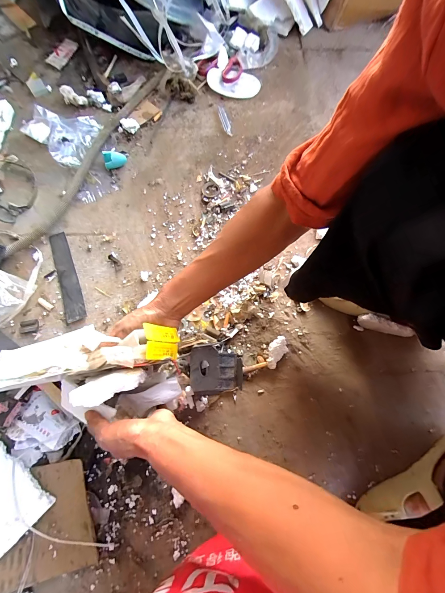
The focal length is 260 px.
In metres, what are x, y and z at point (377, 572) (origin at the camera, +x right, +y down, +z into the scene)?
(0.087, 0.154, 0.144)

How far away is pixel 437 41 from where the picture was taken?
0.13 meters

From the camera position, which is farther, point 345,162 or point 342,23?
point 342,23

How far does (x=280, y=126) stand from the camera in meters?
0.65

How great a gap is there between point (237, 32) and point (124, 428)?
985 mm

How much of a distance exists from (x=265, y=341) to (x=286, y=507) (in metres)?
0.32

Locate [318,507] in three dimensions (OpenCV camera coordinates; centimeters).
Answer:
(6.9, 15.2, 18.5)

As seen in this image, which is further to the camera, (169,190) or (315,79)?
(315,79)

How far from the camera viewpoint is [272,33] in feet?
2.24

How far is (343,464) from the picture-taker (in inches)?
17.20

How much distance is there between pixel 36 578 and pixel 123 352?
390mm

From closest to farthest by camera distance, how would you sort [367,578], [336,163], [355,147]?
1. [367,578]
2. [355,147]
3. [336,163]

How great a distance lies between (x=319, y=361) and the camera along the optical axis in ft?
1.61

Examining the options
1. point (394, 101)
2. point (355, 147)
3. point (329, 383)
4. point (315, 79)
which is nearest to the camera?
point (394, 101)

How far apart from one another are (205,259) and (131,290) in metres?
0.24

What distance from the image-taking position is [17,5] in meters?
0.76

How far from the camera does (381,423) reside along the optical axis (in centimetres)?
46.2

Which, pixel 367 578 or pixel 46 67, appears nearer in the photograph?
pixel 367 578

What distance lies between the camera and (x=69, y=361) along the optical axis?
0.46 meters

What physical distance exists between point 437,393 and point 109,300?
2.118 feet

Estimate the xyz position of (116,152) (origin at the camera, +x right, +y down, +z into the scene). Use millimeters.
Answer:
(-241, -328, 586)

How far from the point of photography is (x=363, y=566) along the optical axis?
0.15 m

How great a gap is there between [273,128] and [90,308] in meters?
0.61
